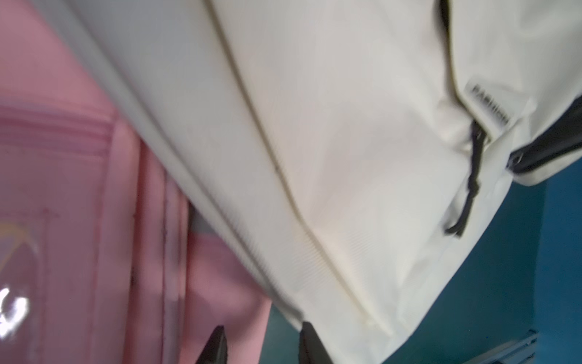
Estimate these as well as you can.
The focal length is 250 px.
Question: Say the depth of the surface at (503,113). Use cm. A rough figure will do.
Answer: 21 cm.

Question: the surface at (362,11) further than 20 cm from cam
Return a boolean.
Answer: False

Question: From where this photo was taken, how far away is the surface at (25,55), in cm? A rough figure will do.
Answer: 6 cm.

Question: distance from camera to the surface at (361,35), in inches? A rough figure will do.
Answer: 5 in.

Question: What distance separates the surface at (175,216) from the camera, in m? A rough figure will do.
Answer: 0.10 m.

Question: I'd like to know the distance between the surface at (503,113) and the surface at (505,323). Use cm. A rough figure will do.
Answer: 40 cm.

